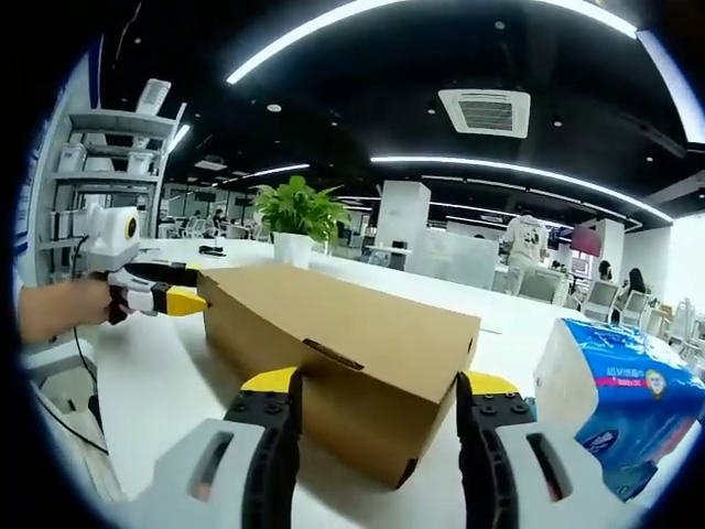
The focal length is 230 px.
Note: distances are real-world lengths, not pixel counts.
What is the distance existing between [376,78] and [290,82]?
1060 millimetres

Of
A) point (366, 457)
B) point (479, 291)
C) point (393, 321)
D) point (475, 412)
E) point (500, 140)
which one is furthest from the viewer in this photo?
point (500, 140)

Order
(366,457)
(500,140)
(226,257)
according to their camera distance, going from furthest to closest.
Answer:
1. (500,140)
2. (226,257)
3. (366,457)

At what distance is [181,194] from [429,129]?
19.620 ft

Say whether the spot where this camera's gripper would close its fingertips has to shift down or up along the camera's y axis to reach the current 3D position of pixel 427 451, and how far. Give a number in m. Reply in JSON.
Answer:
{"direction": "down", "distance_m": 0.090}

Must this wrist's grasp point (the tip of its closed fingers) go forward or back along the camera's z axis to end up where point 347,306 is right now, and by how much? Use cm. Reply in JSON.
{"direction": "forward", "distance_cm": 5.1}

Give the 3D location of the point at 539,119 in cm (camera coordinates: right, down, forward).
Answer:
(196.4, -175.3, 174.5)

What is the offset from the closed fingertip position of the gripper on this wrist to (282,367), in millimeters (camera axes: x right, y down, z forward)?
(-68, 8, 3)

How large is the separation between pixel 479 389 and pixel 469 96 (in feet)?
8.477

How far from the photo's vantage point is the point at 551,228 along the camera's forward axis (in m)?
2.642

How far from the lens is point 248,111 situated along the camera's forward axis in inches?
102.55

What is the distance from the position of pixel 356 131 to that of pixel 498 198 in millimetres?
3761

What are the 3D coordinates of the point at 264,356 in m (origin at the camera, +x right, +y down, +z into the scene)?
(-0.075, 0.062, 0.143)

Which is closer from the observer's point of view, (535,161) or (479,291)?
(479,291)

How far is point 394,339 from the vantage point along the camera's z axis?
0.131 metres

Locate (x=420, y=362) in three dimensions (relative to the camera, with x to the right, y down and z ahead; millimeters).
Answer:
(25, 47, 109)

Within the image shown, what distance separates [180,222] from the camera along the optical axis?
3.843 meters

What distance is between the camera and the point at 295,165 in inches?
191.94

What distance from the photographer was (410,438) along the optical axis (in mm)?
85

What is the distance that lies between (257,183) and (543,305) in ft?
20.134

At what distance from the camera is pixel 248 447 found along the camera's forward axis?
46mm

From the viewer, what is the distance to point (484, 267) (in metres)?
1.053

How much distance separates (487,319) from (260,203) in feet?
2.724

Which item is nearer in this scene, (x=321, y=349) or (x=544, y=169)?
(x=321, y=349)

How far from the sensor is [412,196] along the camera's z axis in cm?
585.1

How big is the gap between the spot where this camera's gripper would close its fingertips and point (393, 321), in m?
0.038
